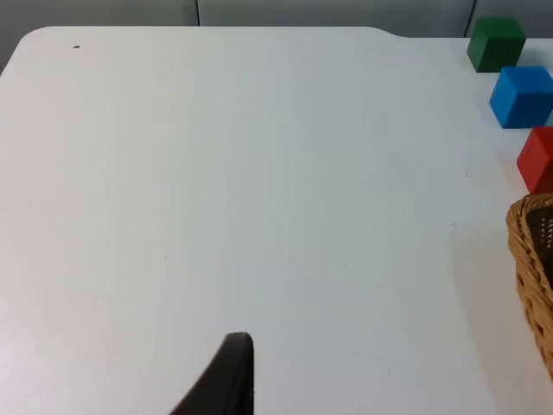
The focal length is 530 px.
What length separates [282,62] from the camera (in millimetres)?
707

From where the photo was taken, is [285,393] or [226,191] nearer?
[285,393]

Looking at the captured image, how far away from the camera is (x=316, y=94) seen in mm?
661

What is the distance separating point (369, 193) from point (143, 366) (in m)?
0.277

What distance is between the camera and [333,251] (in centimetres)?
49.7

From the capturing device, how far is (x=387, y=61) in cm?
71.0

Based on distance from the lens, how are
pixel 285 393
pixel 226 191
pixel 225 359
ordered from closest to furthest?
pixel 225 359 → pixel 285 393 → pixel 226 191

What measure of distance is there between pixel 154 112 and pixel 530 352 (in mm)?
469

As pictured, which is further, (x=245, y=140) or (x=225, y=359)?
(x=245, y=140)

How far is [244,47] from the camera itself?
73.1 centimetres

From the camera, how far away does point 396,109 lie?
0.642 m

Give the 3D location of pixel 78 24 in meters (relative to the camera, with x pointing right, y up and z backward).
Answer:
(-0.313, 0.299, -0.832)

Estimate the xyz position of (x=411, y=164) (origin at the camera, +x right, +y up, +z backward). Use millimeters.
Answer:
(143, 57, -577)

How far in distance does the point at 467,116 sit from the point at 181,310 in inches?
16.06

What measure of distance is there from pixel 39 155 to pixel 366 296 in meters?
0.385

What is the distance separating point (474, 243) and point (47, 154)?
456 mm

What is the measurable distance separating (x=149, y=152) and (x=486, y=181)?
1.198ft

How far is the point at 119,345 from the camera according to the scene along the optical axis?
43.3 centimetres

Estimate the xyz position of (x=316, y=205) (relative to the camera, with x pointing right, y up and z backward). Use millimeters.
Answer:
(37, 12, -535)

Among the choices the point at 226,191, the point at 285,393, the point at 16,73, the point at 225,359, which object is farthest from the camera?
the point at 16,73

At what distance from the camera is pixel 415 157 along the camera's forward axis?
0.584 meters

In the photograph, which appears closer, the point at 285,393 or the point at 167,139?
the point at 285,393

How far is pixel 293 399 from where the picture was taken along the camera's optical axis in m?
0.403
